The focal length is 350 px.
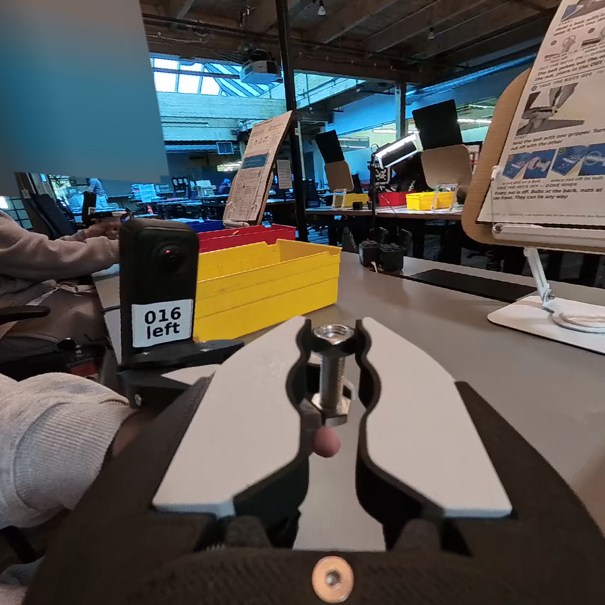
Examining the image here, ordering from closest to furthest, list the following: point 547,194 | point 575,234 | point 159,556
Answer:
point 159,556 < point 575,234 < point 547,194

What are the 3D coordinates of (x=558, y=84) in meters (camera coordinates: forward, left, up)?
(0.437, -0.322, 0.269)

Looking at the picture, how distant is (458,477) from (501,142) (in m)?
0.55

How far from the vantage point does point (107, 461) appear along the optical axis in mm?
239

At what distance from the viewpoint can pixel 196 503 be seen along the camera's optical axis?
62 millimetres

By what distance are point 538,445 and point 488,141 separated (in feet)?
1.42

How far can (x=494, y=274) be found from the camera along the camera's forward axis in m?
0.74

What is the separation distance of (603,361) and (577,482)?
0.713ft

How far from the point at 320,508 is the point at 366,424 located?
7.71 inches

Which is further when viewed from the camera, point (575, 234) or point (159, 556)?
point (575, 234)

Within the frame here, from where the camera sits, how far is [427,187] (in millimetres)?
2912

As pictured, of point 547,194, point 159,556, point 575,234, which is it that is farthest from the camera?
point 547,194

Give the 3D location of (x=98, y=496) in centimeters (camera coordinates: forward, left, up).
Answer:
(6.5, 3.8, -3.7)

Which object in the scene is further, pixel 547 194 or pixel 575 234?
pixel 547 194

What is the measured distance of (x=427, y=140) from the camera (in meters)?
2.12

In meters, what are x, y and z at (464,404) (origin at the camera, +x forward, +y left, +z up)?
(0.082, -0.042, -0.026)

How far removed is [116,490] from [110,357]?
0.89 metres

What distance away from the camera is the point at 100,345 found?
3.206 feet

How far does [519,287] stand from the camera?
0.65 m

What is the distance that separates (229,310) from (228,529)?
1.552 ft

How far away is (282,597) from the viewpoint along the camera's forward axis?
44 millimetres

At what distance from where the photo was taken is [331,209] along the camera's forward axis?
3170 millimetres
